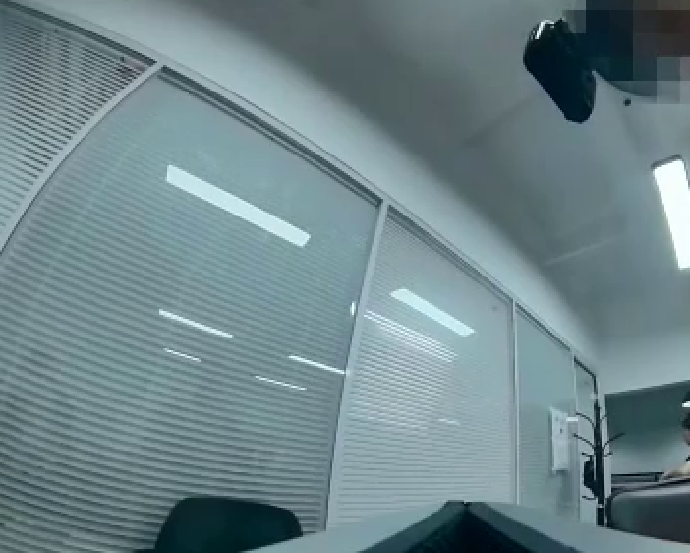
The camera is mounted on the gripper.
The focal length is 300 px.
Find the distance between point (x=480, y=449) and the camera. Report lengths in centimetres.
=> 111.7
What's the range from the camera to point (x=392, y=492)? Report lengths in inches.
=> 33.4
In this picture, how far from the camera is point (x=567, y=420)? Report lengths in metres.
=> 1.644
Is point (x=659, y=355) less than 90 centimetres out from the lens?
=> No.
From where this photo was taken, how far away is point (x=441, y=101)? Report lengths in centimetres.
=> 213.4
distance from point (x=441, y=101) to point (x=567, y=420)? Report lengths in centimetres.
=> 266.6
